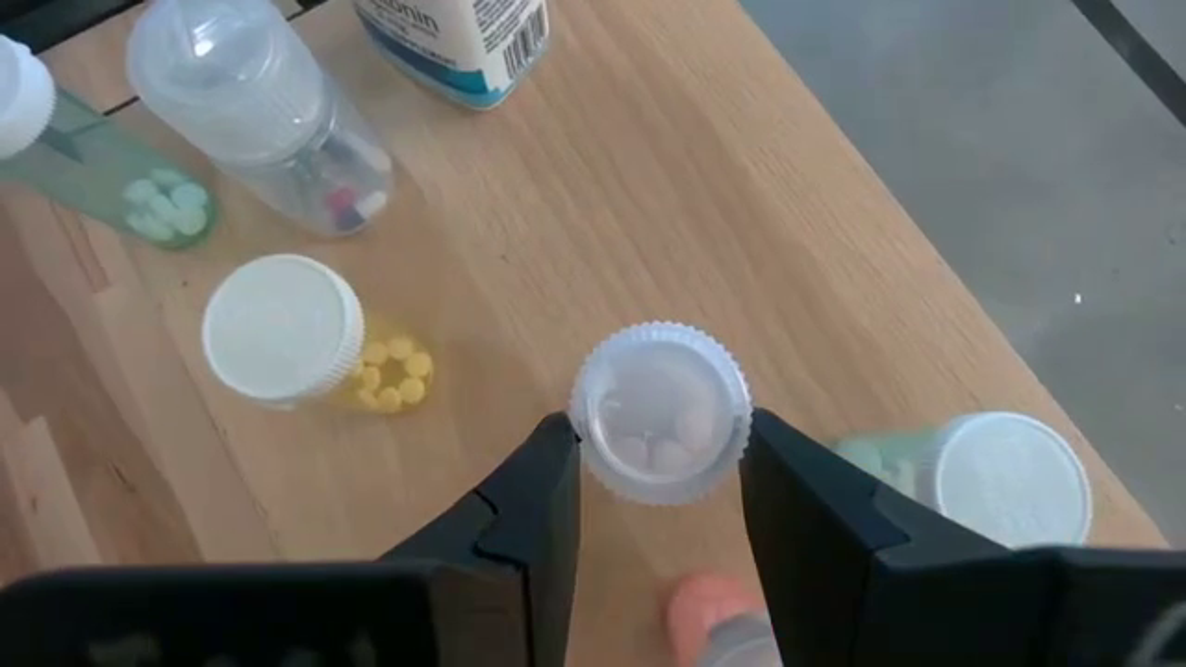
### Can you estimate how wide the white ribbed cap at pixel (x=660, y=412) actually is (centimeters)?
3.0 cm

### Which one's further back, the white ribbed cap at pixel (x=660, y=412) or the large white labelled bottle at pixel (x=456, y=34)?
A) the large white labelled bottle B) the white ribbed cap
A)

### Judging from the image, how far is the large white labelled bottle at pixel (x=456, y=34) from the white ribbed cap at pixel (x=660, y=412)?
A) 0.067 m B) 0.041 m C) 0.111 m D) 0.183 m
C)

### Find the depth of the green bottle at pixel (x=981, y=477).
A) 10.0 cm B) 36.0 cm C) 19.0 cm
A)

